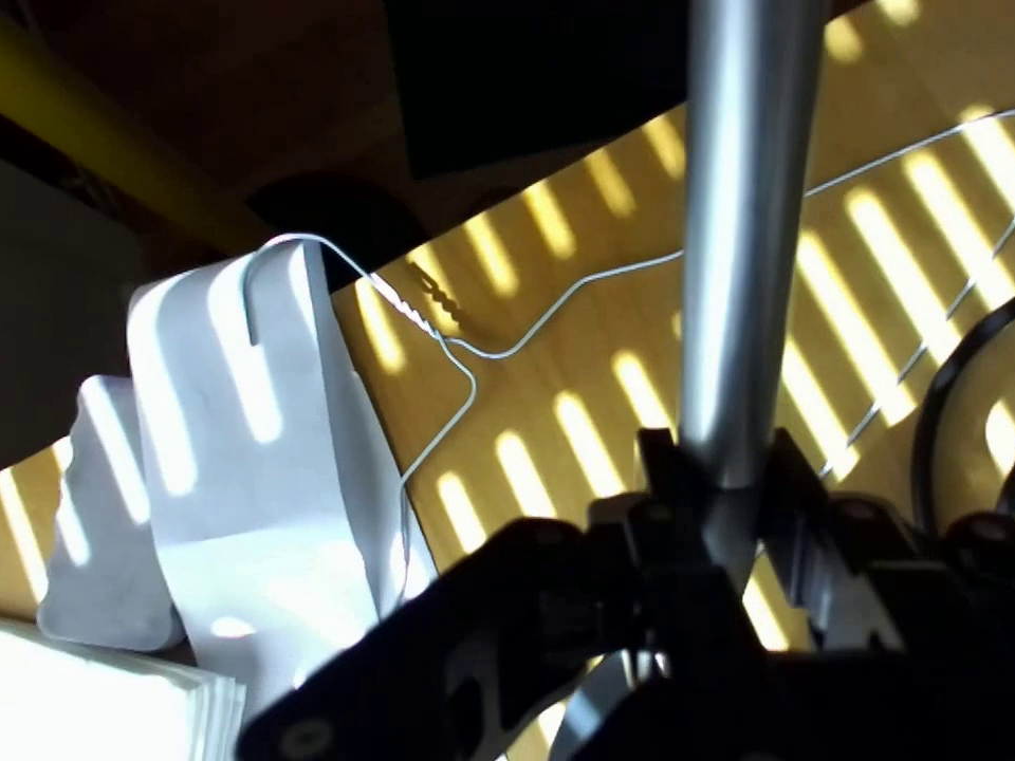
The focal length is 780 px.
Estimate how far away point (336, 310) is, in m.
0.32
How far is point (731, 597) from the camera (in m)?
0.10
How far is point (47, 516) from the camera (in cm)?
32.1
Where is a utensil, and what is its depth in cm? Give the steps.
Pixel: (749, 211)
Endpoints: (685, 241), (796, 246)
Size in the image = sqrt((796 - 685)**2 + (246 - 241)**2) = 111 px
Actual size ~ 1.7 cm
Depth = focal length * actual size / size in the image = 780 * 1.7 / 111 = 11.9 cm
